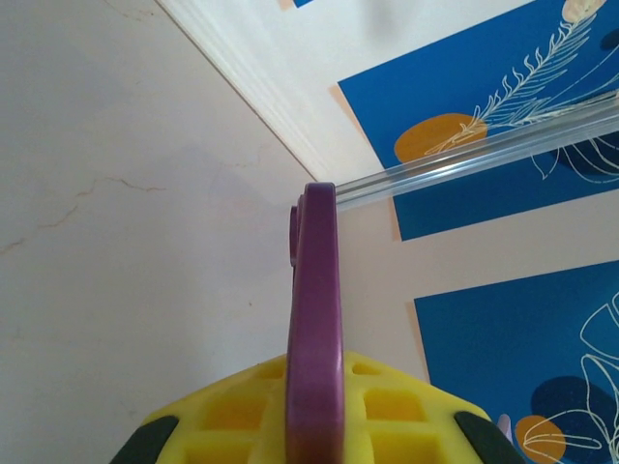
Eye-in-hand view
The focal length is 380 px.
Prompt: In the actual world, the surface at (214,38) is how far from the phone at (314,319)? Roughly is fine.
Response: distance from the surface at (214,38) to the phone at (314,319) is roughly 47 centimetres

Prompt: How far is the phone at (314,319) from me, looking through this camera? Roughly is fine.
Response: Seen from the camera, the phone at (314,319) lies at a depth of 6 centimetres.

Prompt: Please report how much more distance separates the camera from the surface at (315,75) than from the surface at (91,252). Roughly is fine.
Response: The depth offset of the surface at (315,75) relative to the surface at (91,252) is 26 centimetres.

